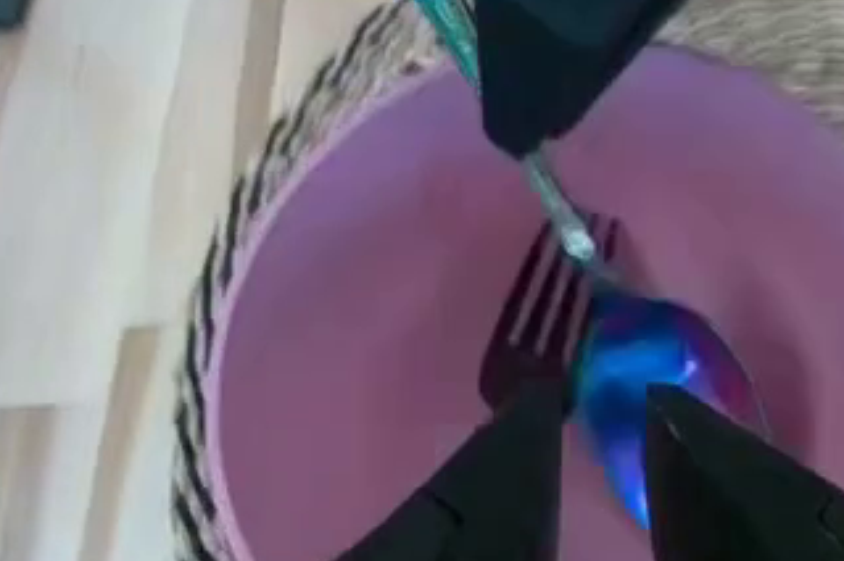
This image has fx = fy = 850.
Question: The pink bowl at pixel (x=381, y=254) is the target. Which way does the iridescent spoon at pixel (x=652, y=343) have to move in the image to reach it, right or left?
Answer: left

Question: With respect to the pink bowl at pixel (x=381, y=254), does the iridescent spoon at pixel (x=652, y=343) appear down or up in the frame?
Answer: down

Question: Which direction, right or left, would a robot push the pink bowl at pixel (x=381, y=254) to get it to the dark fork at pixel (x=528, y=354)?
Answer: right

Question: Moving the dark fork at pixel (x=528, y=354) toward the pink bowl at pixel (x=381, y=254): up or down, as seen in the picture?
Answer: up

